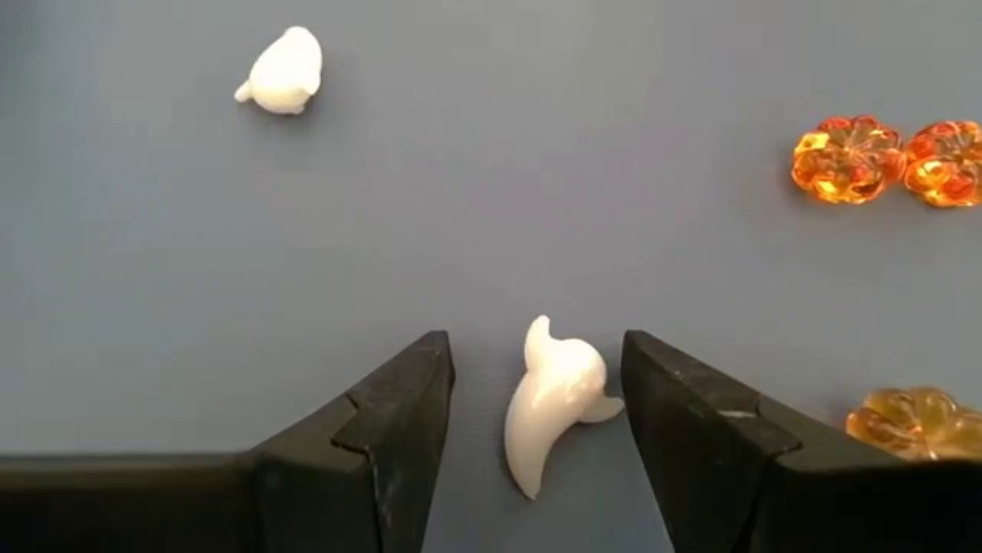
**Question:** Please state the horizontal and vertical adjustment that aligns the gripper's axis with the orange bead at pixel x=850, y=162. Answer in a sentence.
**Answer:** The sideways and vertical offset from the gripper's axis to the orange bead at pixel x=850, y=162 is 3.1 in to the right and 1.5 in up.

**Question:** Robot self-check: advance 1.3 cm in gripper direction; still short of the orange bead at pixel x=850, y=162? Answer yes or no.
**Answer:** Yes

